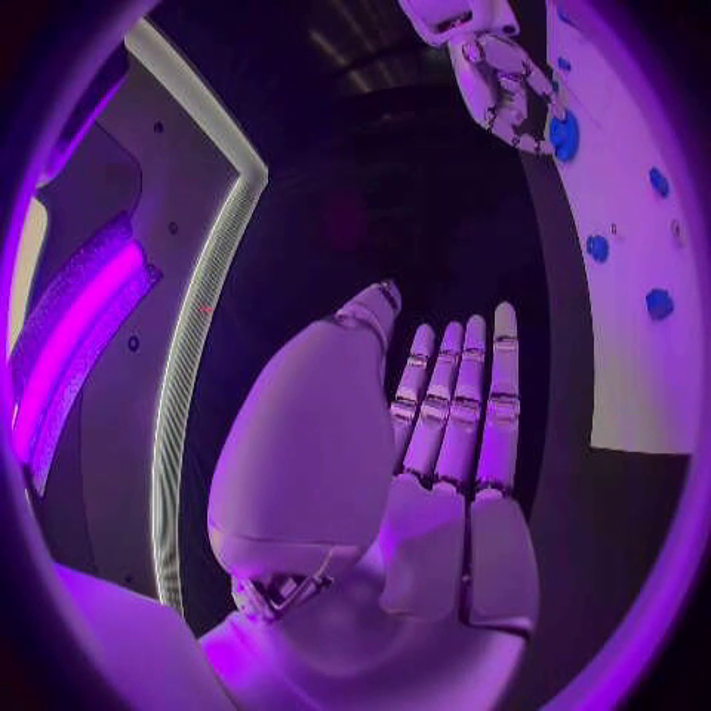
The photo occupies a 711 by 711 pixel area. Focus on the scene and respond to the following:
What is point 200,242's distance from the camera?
113.4cm

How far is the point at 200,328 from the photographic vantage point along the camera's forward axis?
1.137 metres

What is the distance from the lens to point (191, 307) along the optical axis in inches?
43.15

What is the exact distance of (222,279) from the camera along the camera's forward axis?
4.043ft

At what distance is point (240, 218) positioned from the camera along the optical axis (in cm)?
130.2

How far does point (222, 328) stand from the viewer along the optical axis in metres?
1.084

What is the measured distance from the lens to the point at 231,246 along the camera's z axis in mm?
1266

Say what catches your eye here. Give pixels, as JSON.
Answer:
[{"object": "gear", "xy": [562, 137]}]

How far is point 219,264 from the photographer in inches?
47.90
